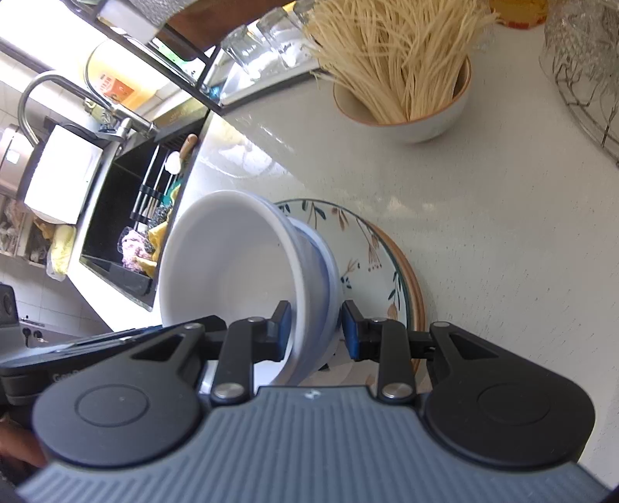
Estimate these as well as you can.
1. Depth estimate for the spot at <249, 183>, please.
13.5 inches
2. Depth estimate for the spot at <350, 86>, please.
8.6 inches
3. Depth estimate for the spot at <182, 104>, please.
23.2 inches
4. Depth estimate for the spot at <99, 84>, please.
21.6 inches
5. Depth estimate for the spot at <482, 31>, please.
6.0 inches
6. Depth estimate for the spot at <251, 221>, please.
6.2 inches
